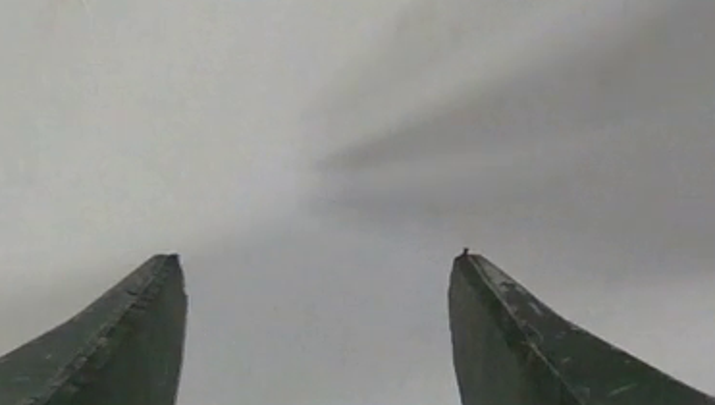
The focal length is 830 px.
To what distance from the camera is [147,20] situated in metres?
0.150

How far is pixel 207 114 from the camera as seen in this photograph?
0.160 metres

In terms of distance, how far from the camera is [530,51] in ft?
0.506

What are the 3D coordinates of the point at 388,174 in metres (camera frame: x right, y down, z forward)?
(0.006, -0.006, 0.168)

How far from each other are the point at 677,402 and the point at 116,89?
0.377ft

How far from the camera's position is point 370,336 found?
19.1cm

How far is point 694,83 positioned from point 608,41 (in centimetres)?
2.0

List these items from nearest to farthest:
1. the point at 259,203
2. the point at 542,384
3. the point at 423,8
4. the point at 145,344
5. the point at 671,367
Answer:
the point at 542,384, the point at 145,344, the point at 423,8, the point at 259,203, the point at 671,367

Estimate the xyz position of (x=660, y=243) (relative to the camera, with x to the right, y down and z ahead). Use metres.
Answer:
(0.063, 0.009, 0.177)

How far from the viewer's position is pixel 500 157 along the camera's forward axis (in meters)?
0.166

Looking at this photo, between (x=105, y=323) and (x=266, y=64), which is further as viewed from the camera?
(x=266, y=64)

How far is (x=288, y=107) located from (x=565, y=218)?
0.203ft

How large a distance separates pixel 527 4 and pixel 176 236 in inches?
3.36

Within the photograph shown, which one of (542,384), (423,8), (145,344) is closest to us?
(542,384)

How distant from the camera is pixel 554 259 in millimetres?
179

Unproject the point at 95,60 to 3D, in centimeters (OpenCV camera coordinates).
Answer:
(-5.0, -2.7, 15.4)

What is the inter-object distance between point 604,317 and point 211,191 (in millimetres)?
91

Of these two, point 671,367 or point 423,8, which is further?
point 671,367

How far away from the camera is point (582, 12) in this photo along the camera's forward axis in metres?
0.150

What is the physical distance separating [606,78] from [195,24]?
0.254ft

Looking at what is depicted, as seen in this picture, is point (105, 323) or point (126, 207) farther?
point (126, 207)

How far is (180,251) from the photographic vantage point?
0.178 m

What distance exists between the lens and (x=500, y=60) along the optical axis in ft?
0.509
